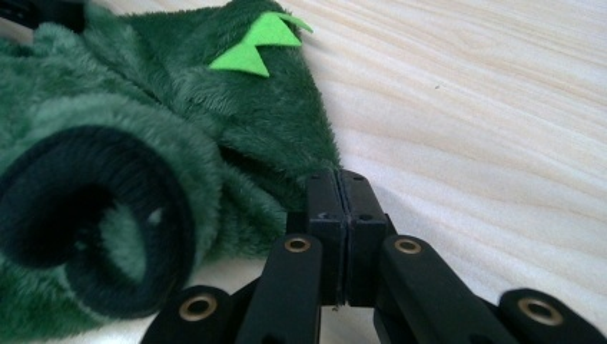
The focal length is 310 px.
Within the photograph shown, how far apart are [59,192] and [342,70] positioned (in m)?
0.117

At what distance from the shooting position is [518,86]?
0.135 m

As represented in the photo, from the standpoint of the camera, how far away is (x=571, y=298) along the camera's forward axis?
0.101m

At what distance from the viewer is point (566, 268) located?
104mm

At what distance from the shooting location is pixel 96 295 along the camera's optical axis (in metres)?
0.082

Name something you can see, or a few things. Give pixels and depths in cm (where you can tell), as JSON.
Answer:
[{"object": "dark ribbed cuff", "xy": [93, 221]}, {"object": "fleece", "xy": [272, 129], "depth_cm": 9.8}]

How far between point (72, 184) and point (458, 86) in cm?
14.4

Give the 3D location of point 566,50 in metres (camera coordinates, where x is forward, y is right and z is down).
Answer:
(0.142, 0.121, -0.055)

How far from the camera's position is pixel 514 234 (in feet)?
0.361

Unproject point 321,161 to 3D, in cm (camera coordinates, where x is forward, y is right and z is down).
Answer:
(9.8, 0.6, -0.3)

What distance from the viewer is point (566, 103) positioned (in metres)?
0.130

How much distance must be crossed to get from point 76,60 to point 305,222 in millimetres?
108

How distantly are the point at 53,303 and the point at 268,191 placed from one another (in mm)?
84

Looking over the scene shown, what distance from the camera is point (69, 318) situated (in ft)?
0.344

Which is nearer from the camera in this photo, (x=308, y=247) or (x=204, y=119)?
(x=308, y=247)

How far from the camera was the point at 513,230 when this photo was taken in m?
0.111

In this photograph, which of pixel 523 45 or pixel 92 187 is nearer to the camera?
pixel 92 187

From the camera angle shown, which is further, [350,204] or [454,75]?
[454,75]
